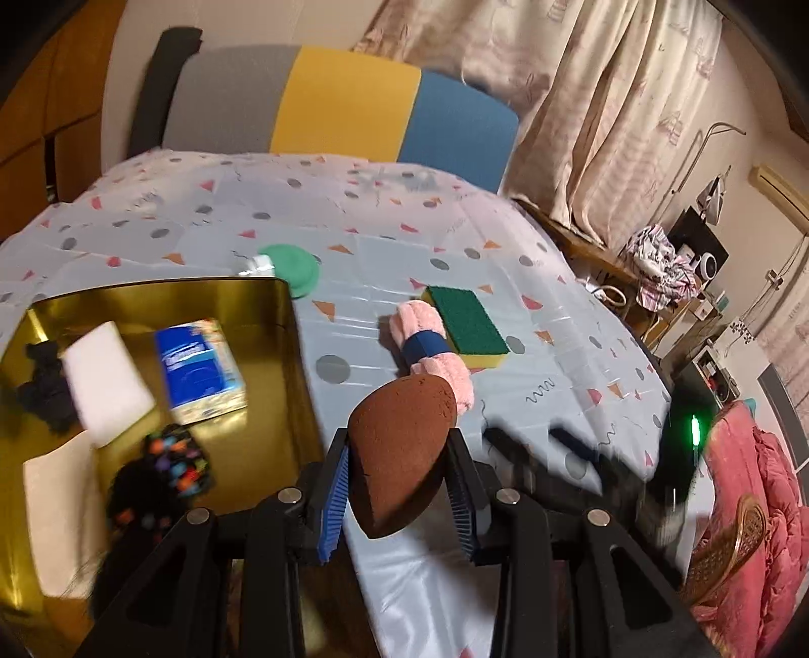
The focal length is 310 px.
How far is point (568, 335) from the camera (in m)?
0.41
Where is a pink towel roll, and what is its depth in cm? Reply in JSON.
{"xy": [414, 316], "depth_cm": 28.8}
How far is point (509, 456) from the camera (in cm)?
17.2
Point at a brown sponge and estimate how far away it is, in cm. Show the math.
Location: (400, 425)
Edge pixels: (351, 457), (440, 455)
Apparent size = sqrt((440 - 351)^2 + (457 - 455)^2) = 89 px
True size ≈ 3.2 cm
Distance from the camera = focal length * true size / apparent size = 310 * 3.2 / 89 = 11.1 cm
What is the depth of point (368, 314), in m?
0.32
